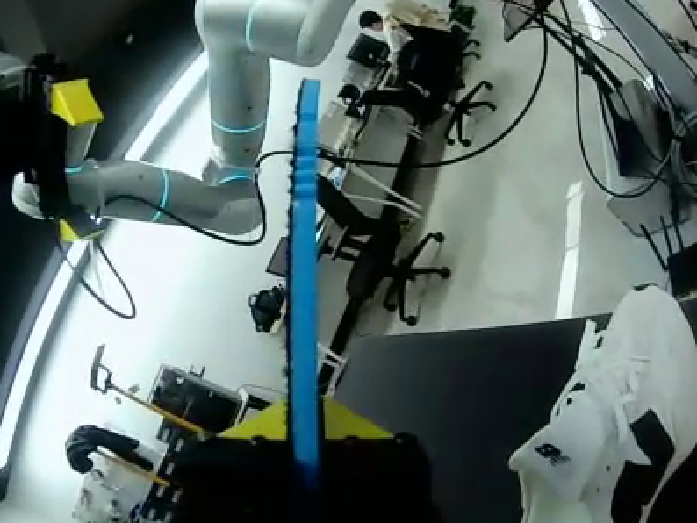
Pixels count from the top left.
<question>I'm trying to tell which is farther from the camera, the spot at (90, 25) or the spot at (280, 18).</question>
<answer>the spot at (90, 25)</answer>
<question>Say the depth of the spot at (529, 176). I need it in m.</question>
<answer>roughly 1.87 m</answer>
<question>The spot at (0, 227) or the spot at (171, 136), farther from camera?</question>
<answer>the spot at (171, 136)</answer>
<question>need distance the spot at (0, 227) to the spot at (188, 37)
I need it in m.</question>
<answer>roughly 2.71 m</answer>
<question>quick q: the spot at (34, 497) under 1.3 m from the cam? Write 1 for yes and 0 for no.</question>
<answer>0</answer>
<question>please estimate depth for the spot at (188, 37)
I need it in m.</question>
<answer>roughly 3.17 m</answer>
